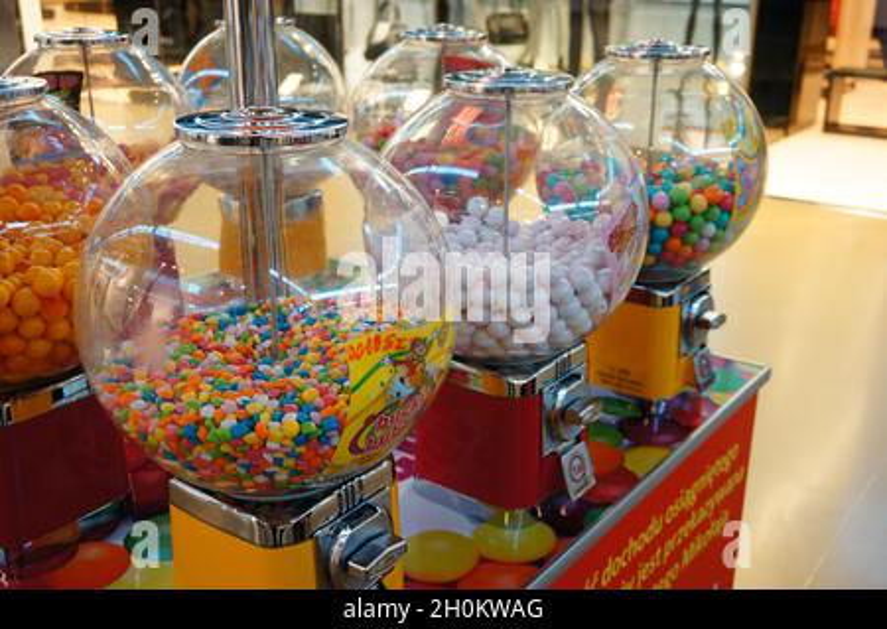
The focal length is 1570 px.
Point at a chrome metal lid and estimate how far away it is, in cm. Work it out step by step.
Location: (261, 127)
Endpoints: (176, 127), (347, 127)
Size in pixels = 347 - 176 = 171 px
Real size ≈ 13.7 cm
Depth = focal length × real size / size in pixels = 1570 × 13.7 / 171 = 125.8 cm
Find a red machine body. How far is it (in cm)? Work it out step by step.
Location: (501, 430)
Endpoints: (422, 478), (584, 377)
Size in pixels = √((584 - 422)² + (478 - 377)²) = 191 px
Real size ≈ 18.8 cm
Depth = focal length × real size / size in pixels = 1570 × 18.8 / 191 = 154.5 cm
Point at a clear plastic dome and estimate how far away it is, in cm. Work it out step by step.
Location: (263, 306)
Endpoints: (247, 109), (274, 495)
Size in pixels = √((274 - 247)² + (495 - 109)²) = 387 px
Real size ≈ 31.6 cm
Depth = focal length × real size / size in pixels = 1570 × 31.6 / 387 = 128.2 cm
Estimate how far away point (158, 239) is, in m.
1.291
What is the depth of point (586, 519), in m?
1.597
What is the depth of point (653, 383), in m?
1.778
